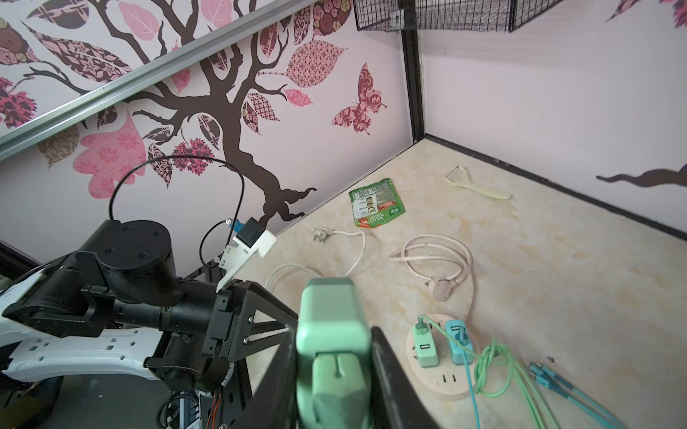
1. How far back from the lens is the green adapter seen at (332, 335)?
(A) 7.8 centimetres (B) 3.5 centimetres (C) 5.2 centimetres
A
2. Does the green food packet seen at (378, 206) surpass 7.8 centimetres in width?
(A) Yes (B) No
A
